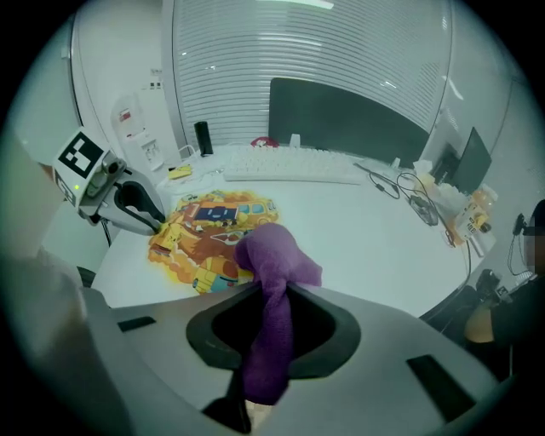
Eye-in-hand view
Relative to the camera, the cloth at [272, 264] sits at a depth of 4 inches.
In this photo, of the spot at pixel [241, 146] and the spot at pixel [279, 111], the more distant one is the spot at pixel [241, 146].
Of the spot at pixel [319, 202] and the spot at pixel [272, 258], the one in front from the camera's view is the spot at pixel [272, 258].
